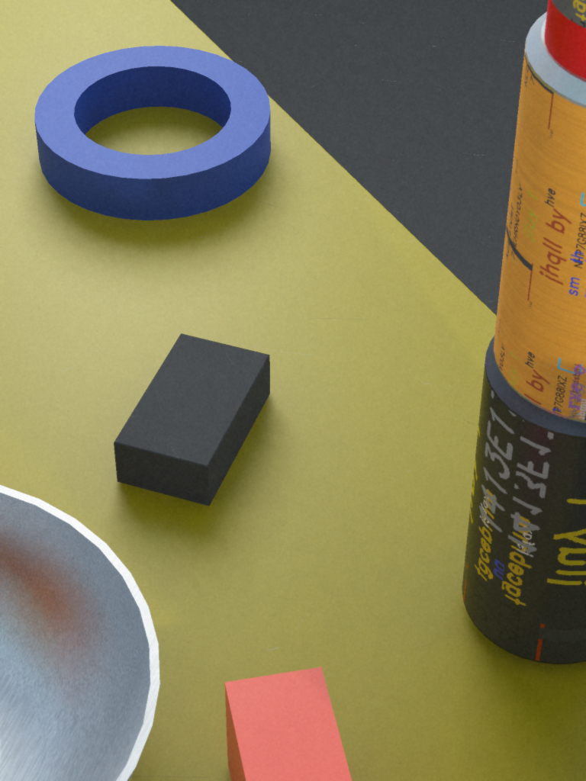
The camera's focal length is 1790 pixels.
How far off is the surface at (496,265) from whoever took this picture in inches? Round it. Looks like 86 inches.
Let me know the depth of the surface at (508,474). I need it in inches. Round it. Its depth is about 23 inches.
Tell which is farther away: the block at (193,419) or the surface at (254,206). The surface at (254,206), I'd say.
